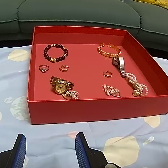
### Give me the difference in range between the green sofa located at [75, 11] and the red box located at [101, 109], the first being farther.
58.4 centimeters

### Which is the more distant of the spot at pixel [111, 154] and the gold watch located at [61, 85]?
the gold watch located at [61, 85]

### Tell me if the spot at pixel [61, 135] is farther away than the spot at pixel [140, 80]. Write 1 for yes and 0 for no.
0

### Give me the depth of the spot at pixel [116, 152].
19.6 centimeters

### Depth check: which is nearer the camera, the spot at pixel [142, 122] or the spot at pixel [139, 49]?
the spot at pixel [142, 122]

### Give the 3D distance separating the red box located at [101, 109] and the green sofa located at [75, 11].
72.1 centimeters

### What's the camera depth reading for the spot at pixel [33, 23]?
78.2 centimeters

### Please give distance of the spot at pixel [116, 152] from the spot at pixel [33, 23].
78.0 centimeters

